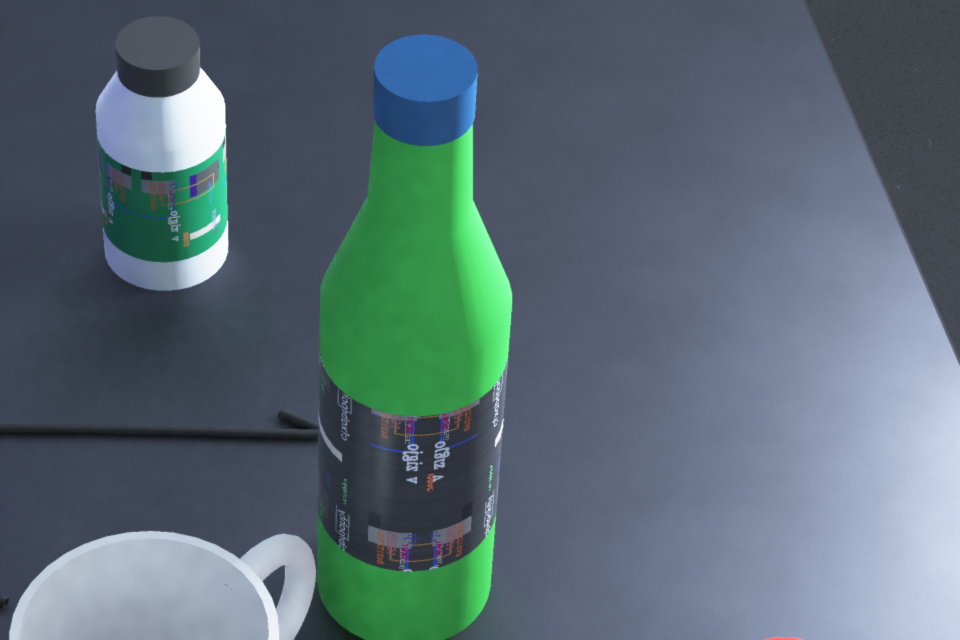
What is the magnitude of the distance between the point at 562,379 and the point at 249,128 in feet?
0.596

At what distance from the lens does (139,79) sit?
1.035 meters

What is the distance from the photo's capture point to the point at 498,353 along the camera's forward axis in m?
0.903

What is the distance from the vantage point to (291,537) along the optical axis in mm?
924

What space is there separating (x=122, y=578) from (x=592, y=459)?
20.6cm

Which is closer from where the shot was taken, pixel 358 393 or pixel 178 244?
pixel 358 393

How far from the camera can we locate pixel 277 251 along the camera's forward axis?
1.115 meters

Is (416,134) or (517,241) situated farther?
(517,241)

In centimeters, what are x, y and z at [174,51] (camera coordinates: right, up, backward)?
(-10.9, 9.6, -103.8)

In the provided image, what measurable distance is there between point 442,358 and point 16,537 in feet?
0.670

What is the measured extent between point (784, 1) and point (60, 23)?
30.6 cm

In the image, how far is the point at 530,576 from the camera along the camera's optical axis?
39.64 inches

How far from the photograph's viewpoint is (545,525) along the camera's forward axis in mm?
1024

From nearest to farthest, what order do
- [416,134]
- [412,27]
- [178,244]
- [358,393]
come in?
[416,134] → [358,393] → [178,244] → [412,27]

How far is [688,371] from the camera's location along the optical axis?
1.080 metres

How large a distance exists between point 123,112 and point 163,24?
0.035 meters

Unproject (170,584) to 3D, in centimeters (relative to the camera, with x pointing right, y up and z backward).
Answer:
(-9.8, -8.4, -91.7)

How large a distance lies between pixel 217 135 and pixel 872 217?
266mm

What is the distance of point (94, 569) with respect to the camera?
2.968 ft

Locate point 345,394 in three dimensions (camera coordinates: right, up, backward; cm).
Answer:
(-4.2, -2.3, -90.6)

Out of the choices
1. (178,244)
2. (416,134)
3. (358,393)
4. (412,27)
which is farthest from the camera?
(412,27)

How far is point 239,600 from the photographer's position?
0.905 meters

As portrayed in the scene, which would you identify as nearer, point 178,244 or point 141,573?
point 141,573
